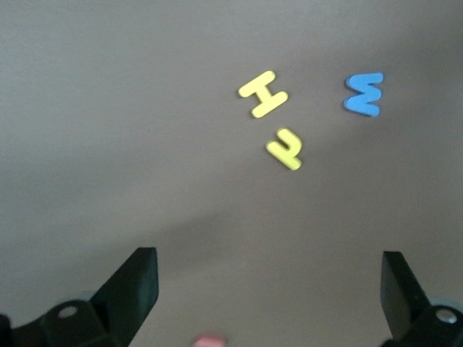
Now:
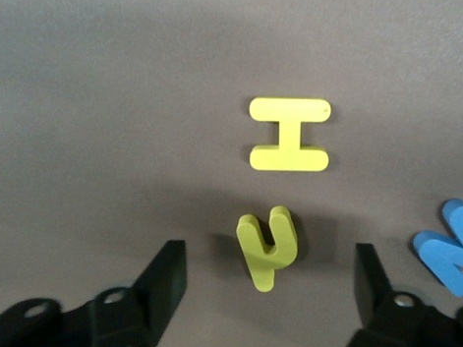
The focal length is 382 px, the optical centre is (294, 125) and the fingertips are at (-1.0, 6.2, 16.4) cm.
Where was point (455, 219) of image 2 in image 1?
[352, 84]
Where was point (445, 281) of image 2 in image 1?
[367, 113]
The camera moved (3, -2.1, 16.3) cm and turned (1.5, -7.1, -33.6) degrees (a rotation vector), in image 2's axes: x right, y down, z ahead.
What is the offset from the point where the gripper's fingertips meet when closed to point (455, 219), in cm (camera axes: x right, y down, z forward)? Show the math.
Match in image 1: (352, 84)
Lens distortion: small
With the camera's turn undone = (352, 84) rotated by (-1.5, 7.1, 33.6) degrees = (409, 146)
Shift in y = 146 - 219 = -73 px
Pixels from centre = 146 - 125 = 21 px
Depth = (focal length * move down - pixels from centre * move ahead) / shift = (382 * (-2.1) - 21 * 16.3) / (-73) = (-802.2 - 342.3) / (-73) = -1144.5 / (-73) = 15.7 cm
Right of the camera = (x - centre x) * depth / focal length = (455 - 294) * 15.7 / 382 = 6.6 cm
Down from the camera = (y - centre y) * depth / focal length = (219 - 125) * 15.7 / 382 = 3.9 cm
From the fingertips = (right, down, depth) - fingertips = (6.6, 3.9, 15.7) - (-1.0, 6.2, 16.4) = (7.6, -2.3, -0.7) cm
If I closed now, would that point be between the fingertips? no
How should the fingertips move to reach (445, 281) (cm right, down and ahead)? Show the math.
Match in image 1: (367, 113)
Lens distortion: small
With the camera's turn undone = (367, 113) rotated by (-1.5, 7.1, 33.6) degrees = (406, 180)
Shift in y = 180 - 281 = -101 px
Pixels from centre = 180 - 125 = 55 px
Depth = (focal length * move down - pixels from centre * move ahead) / shift = (382 * (-2.1) - 55 * 16.3) / (-101) = (-802.2 - 896.5) / (-101) = -1698.7 / (-101) = 16.8 cm
Right of the camera = (x - centre x) * depth / focal length = (445 - 294) * 16.8 / 382 = 6.6 cm
Down from the camera = (y - centre y) * depth / focal length = (281 - 125) * 16.8 / 382 = 6.9 cm
From the fingertips = (right, down, depth) - fingertips = (6.6, 6.9, 16.8) - (-1.0, 6.2, 16.4) = (7.6, 0.7, 0.4) cm
If I closed now, would that point be between the fingertips? no
